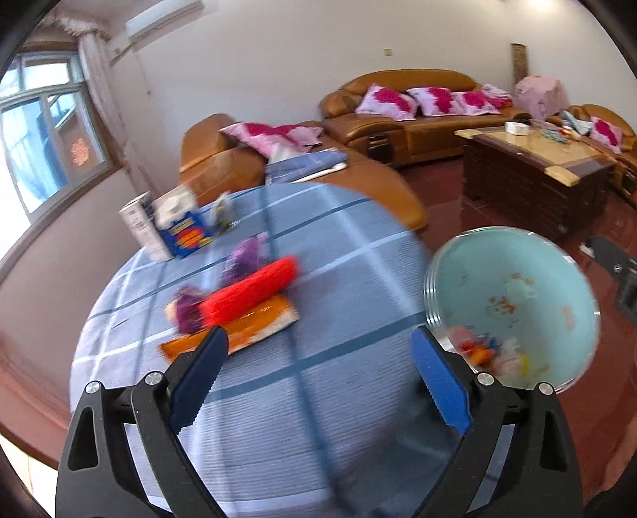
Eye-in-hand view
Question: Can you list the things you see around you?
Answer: I see a table with a checked cloth, some snack wrappers, a few packages, a light blue round container, brown leather sofas, patterned cushions, a wooden coffee table and a window.

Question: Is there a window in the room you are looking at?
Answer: Yes, there is a window on the left side.

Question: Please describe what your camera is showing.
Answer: My gripper is over a table with a blue checked cloth holding colorful wrappers and packages, beside a light blue round container, in a living room with brown leather sofas and a wooden coffee table.

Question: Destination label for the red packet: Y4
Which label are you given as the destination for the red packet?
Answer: Label Y4.

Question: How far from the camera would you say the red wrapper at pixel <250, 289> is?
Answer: 0.222 meters.

